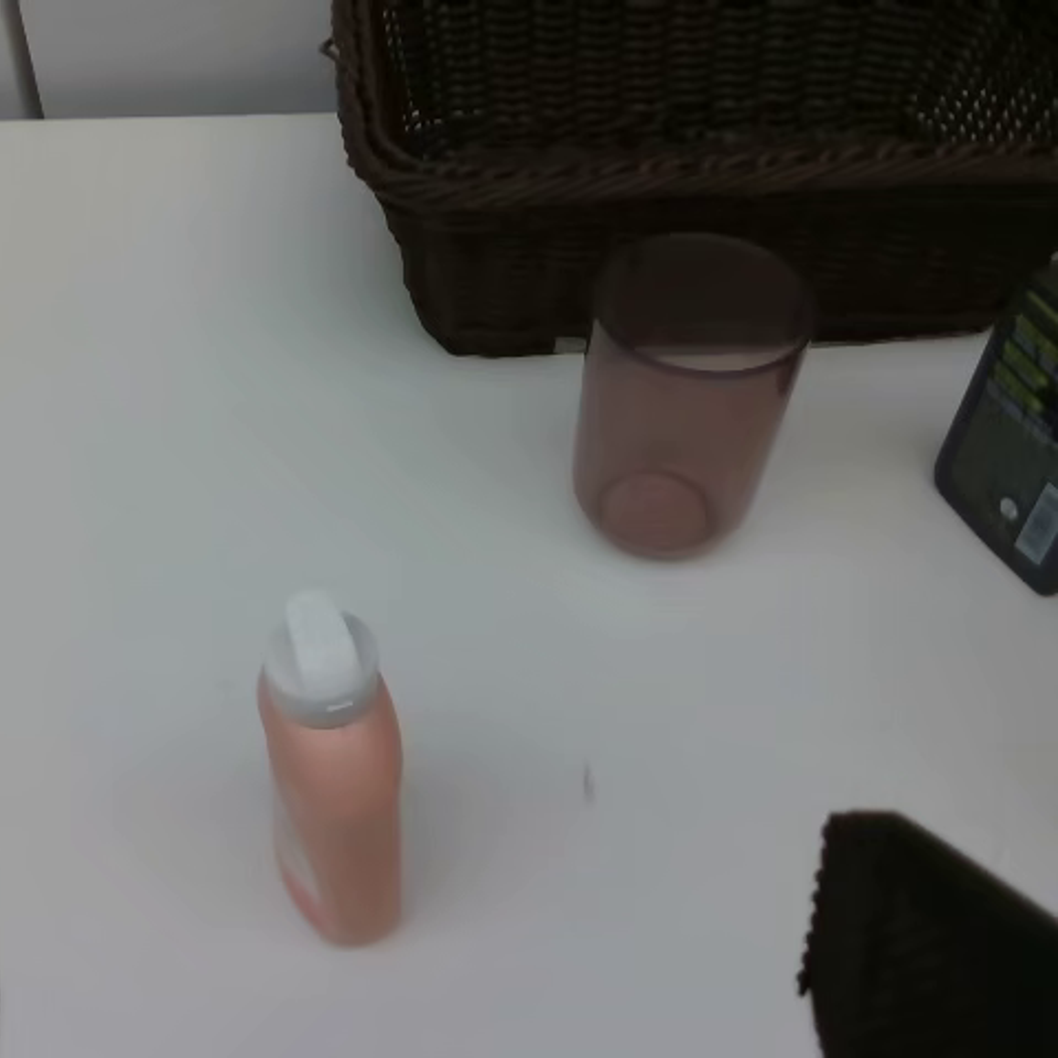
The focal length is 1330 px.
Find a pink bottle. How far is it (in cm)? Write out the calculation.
Pixel: (333, 796)
Edges: (272, 775), (402, 760)
Apparent span = √((402 − 272)² + (775 − 760)²) = 131 px
True span ≈ 3.3 cm
Depth = focal length × true span / apparent span = 1330 × 3.3 / 131 = 33.5 cm
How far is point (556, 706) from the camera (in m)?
0.43
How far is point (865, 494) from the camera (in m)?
0.49
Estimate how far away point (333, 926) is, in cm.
37.1
